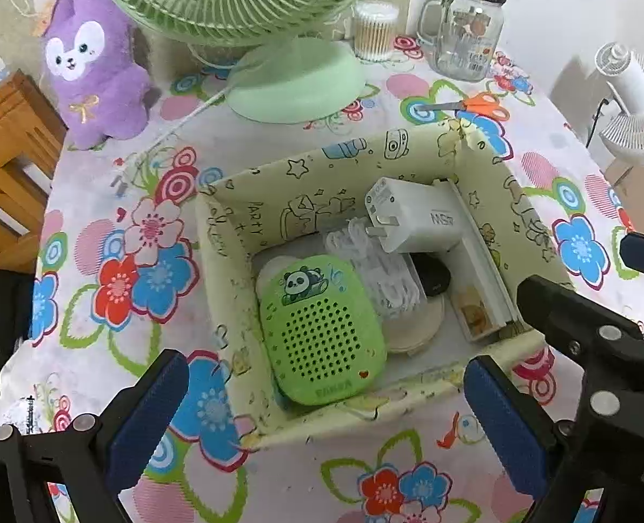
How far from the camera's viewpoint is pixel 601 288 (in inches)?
9.80

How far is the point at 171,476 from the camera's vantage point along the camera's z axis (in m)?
0.205

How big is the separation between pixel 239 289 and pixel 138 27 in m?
0.393

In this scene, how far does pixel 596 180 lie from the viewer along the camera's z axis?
0.995 ft

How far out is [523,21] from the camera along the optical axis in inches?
16.15

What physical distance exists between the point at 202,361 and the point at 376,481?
0.162 m

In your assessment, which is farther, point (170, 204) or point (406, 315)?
point (170, 204)

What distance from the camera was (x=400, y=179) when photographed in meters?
0.232

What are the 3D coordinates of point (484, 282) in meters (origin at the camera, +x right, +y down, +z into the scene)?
(0.110, 0.014, 0.207)

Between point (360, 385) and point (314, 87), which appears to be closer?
point (360, 385)

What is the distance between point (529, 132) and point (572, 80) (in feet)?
1.710

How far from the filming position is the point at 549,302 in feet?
0.301

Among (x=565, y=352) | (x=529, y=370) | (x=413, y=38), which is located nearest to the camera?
(x=565, y=352)

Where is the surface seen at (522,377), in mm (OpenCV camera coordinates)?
(165, 96, 225)

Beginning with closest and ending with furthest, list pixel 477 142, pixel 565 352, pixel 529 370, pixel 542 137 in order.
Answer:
pixel 565 352, pixel 477 142, pixel 529 370, pixel 542 137

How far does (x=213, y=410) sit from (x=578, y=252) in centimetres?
37.0

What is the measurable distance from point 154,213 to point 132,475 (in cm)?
28.2

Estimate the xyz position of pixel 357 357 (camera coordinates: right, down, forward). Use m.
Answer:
(0.020, 0.055, 0.184)

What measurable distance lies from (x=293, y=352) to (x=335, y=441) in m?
0.082

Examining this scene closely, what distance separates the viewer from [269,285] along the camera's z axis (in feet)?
0.724

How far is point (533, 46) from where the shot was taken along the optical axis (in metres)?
0.467

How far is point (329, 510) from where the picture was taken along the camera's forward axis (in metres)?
0.195

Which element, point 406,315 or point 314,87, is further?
point 314,87
